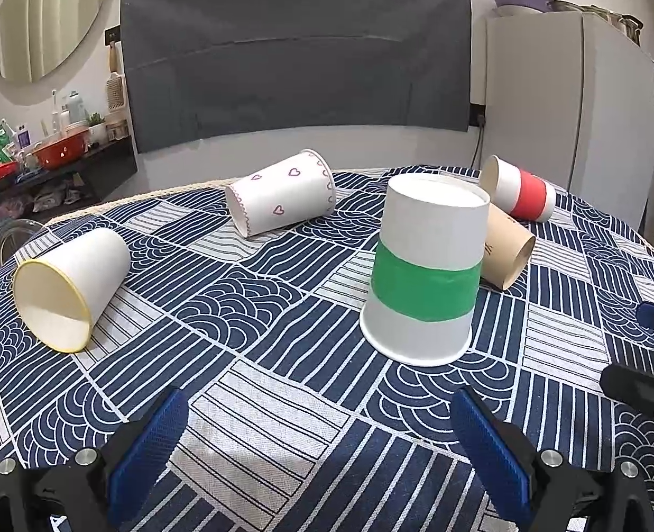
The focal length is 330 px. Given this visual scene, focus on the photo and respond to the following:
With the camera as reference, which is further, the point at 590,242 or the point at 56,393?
the point at 590,242

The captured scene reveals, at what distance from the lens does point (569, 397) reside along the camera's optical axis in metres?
0.141

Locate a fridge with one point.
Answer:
(572, 106)

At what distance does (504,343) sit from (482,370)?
0.032m

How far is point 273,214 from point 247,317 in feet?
0.376

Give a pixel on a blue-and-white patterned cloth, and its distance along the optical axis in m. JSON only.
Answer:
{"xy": [266, 323], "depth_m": 0.202}

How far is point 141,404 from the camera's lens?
0.472 feet

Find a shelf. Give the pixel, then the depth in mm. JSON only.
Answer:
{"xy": [103, 162], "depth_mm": 735}

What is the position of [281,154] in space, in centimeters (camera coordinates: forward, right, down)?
(101.3, -14.5, -36.5)

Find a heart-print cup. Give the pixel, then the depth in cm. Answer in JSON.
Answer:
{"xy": [282, 199], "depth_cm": 28.8}

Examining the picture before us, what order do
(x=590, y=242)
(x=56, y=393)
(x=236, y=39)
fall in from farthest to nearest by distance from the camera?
(x=236, y=39) → (x=590, y=242) → (x=56, y=393)

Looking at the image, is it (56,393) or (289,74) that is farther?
(289,74)

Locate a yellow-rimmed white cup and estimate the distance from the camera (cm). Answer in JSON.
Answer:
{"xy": [67, 289], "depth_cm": 16.2}

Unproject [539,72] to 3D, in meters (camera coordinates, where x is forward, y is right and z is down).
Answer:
(0.689, 0.629, -0.593)

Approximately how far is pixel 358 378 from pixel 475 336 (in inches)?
3.29

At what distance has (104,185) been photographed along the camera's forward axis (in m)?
0.742

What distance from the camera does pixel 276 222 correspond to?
11.76 inches

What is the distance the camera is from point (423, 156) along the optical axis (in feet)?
3.561

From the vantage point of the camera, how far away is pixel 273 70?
0.868 metres

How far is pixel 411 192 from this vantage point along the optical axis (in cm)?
14.4

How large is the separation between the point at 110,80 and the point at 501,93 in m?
1.301

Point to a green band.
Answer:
[427,273]

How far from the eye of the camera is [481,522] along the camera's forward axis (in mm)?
91
